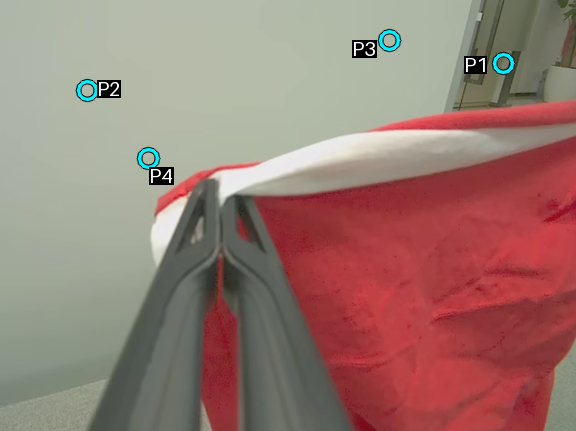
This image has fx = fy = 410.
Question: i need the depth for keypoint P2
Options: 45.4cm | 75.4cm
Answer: 45.4cm

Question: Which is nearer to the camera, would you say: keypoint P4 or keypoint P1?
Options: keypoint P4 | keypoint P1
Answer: keypoint P4

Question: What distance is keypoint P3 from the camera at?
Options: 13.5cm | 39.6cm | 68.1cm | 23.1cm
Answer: 68.1cm

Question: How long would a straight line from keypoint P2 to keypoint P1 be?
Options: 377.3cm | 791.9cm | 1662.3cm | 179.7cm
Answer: 377.3cm

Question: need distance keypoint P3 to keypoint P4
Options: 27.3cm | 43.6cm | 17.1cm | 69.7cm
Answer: 43.6cm

